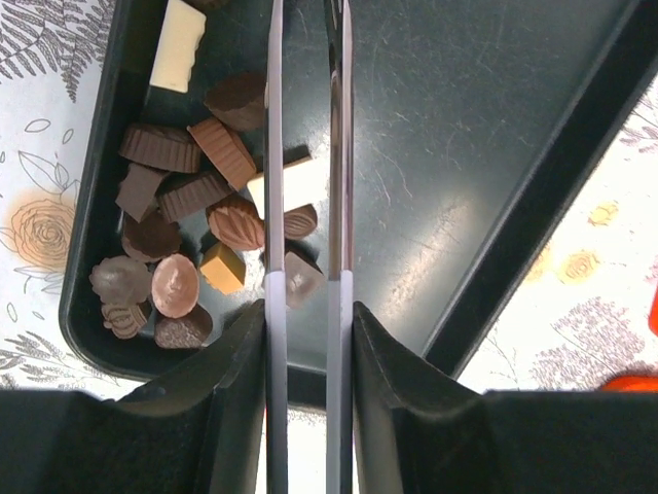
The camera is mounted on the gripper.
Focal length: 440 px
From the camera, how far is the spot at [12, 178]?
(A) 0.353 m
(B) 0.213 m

(B)

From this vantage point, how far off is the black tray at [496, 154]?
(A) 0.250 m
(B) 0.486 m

(A)

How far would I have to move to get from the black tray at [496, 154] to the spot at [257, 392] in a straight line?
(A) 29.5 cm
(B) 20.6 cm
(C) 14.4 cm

(B)

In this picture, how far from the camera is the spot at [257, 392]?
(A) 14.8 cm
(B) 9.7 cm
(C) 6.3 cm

(B)

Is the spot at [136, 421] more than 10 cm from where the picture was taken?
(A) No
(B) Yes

(A)

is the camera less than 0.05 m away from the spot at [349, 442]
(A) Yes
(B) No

(B)

